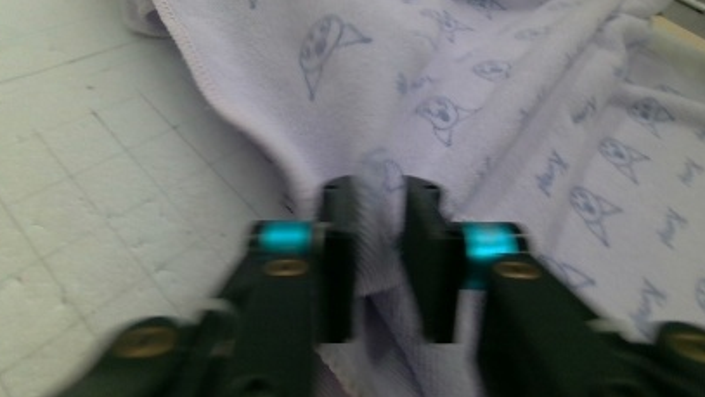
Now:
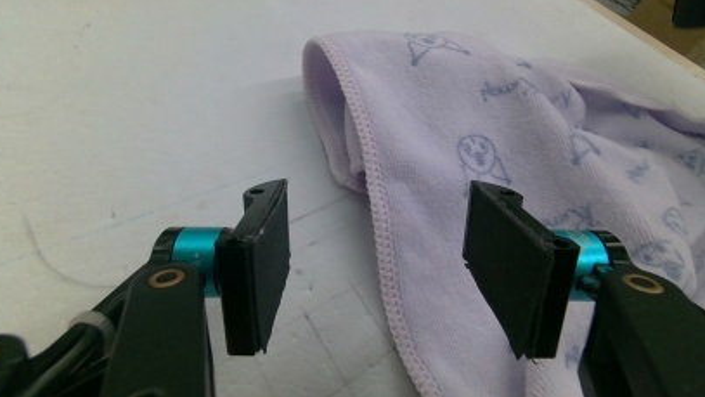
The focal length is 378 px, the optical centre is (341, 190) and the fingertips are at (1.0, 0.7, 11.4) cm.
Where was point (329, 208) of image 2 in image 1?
[122, 48]
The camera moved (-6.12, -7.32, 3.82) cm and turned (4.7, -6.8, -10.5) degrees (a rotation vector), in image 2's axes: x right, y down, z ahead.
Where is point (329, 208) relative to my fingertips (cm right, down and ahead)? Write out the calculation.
In image 1: (122, 48)
Lens distortion: small
With the camera's turn undone = (122, 48) rotated by (-4.7, 6.8, 10.5) degrees = (207, 59)
Parallax in y = 59 − 208 = -149 px
Pixels from centre = 59 − 190 = -131 px
Depth = (focal length × move down − pixels from centre × move ahead) / parallax = (378 × (-7.32) − (-131) × 3.82) / (-149) = (-2766.96 − (-500.42)) / (-149) = -2266.54 / (-149) = 15.2 cm
Right of the camera = (x − centre x) × depth / focal length = (329 − 341) × 15.2 / 378 = -0.5 cm
Down from the camera = (y − centre y) × depth / focal length = (208 − 190) × 15.2 / 378 = 0.7 cm
From the fingertips = (right, down, depth) − fingertips = (-0.5, 0.7, 15.2) − (1.0, 0.7, 11.4) = (-1.5, 0.0, 3.8) cm
Between the fingers? no
